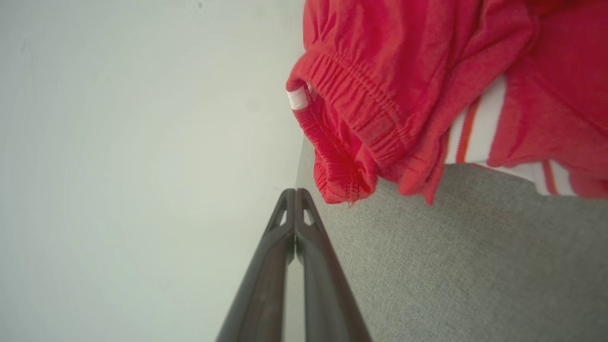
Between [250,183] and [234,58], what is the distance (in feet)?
0.891

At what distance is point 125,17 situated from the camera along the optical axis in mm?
381

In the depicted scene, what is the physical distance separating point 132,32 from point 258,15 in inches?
8.98

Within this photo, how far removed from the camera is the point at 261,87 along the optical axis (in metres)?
0.498

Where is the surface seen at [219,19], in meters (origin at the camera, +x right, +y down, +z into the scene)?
(-0.158, -0.289, 0.439)

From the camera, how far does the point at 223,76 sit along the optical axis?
1.558 ft

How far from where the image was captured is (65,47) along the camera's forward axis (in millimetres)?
354

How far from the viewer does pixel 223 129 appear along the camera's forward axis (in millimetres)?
508

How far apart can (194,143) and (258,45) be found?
0.243 m

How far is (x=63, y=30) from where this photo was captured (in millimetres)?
346

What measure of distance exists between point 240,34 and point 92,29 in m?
0.243

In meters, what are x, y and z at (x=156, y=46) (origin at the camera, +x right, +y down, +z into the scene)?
(-0.269, -0.227, 0.420)

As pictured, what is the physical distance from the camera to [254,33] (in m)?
0.460

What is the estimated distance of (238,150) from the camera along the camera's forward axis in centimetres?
53.0

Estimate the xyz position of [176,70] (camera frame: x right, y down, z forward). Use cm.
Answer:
(-24.4, -19.3, 44.7)

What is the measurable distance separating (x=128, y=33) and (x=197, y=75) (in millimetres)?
127

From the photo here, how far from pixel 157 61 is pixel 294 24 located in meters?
0.275

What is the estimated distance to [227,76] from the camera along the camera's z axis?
1.564ft
